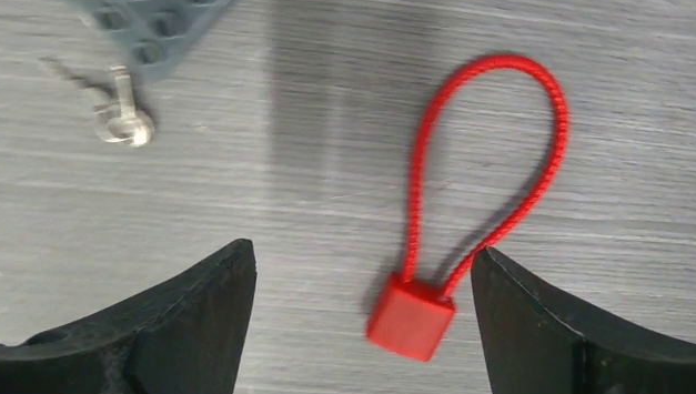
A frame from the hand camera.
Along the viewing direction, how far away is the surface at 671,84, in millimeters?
192 millimeters.

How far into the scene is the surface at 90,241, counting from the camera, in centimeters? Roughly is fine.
22 centimeters.

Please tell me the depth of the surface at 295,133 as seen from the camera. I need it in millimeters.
202 millimeters.

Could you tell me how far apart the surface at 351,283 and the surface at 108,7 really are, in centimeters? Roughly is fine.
15 centimeters.

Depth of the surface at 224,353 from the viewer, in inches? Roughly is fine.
5 inches.

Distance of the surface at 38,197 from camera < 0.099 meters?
No.

